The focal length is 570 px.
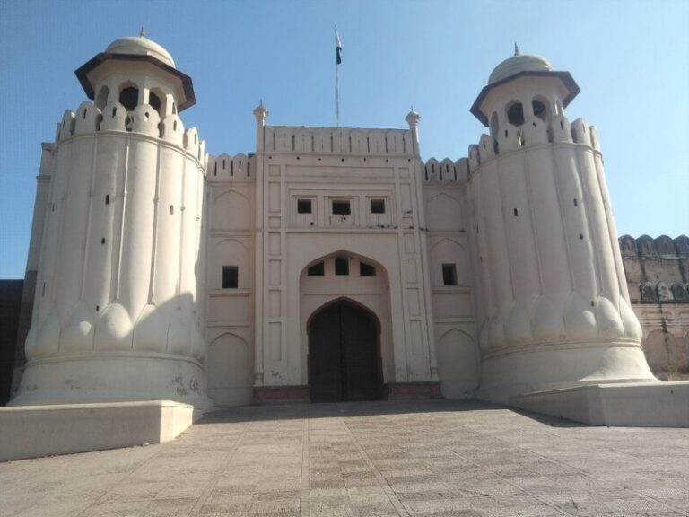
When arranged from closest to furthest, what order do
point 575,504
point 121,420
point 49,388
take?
point 575,504 → point 121,420 → point 49,388

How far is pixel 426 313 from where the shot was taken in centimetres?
1756

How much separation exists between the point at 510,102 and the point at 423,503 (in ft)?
52.8

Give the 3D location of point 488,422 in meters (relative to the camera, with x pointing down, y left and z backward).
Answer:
(3.07, -2.70, -10.75)

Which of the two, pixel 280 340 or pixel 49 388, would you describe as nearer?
pixel 49 388

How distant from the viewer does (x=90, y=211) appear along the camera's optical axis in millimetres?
14234

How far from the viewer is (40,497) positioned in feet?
18.9

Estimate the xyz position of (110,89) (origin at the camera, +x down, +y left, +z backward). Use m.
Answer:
(-4.80, 6.64, -16.30)

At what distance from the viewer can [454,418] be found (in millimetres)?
11508

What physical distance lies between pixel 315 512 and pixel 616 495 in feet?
8.59

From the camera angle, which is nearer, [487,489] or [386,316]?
[487,489]

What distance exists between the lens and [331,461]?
7035 mm

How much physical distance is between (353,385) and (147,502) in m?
12.7

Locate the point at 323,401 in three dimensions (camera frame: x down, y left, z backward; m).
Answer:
(4.36, 0.64, -17.47)

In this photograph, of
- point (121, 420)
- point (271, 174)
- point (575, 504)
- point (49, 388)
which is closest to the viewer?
point (575, 504)

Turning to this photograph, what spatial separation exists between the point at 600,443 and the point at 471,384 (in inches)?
375

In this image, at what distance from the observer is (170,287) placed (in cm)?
1455

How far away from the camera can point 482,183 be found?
18000 millimetres

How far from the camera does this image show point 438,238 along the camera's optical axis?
18.9 metres

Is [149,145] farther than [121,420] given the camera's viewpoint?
Yes

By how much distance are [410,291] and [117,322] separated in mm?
8586

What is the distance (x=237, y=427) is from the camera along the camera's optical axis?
10.9 metres

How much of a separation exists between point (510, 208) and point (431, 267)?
3.19m
